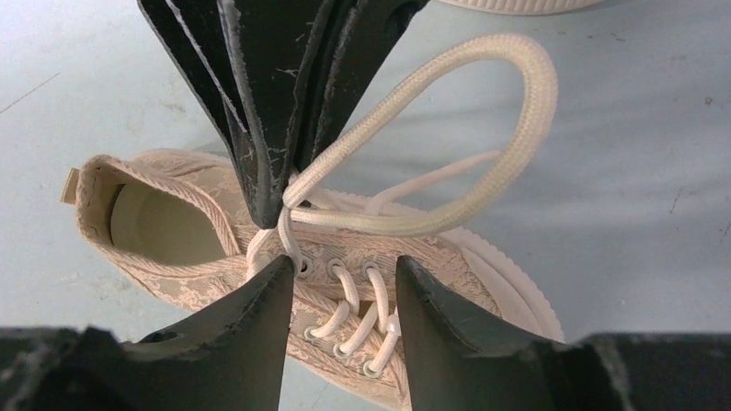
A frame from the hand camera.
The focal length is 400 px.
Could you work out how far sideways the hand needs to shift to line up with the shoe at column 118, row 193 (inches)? The sideways correction needed to align the end effector with the shoe at column 118, row 193 is 3.9 inches to the left.
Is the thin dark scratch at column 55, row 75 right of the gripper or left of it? The side of the gripper that the thin dark scratch at column 55, row 75 is on is the left.
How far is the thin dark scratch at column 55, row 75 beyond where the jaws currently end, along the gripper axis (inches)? For the fingertips to be even with the thin dark scratch at column 55, row 75, the arm must advance 6.4 inches.
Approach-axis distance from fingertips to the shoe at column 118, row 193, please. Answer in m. The approach-axis offset between the TCP and the shoe at column 118, row 193 is 0.038 meters.
